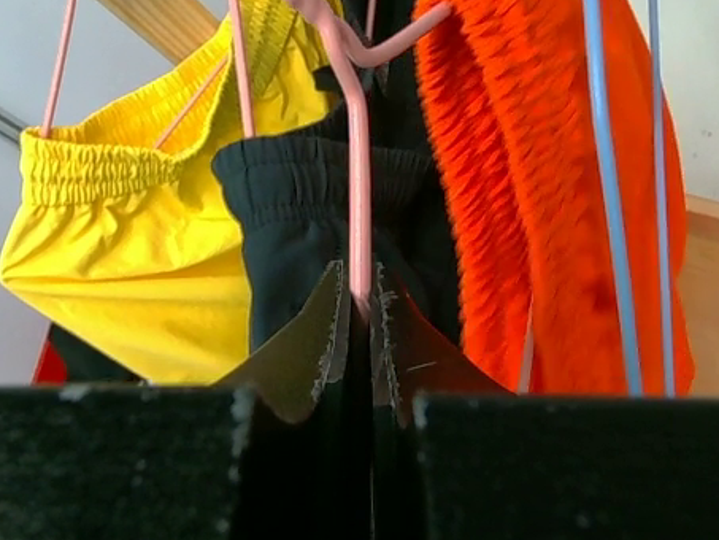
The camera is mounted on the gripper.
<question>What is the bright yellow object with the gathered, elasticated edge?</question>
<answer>It appears to be a pair of yellow shorts or a similar garment with an elastic waistband.</answer>
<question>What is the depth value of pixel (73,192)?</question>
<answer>38.6 centimeters</answer>
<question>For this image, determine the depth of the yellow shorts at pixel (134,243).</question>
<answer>42.7 centimeters</answer>
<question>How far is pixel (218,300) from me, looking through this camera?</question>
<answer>46.0 centimeters</answer>
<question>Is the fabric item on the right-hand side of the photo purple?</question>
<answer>No, the fabric item on the right-hand side is orange-red.</answer>
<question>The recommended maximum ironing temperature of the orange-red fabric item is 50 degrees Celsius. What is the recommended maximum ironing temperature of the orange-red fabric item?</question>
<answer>50 degrees Celsius</answer>
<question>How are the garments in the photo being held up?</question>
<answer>Hanging from a rack or hangers</answer>
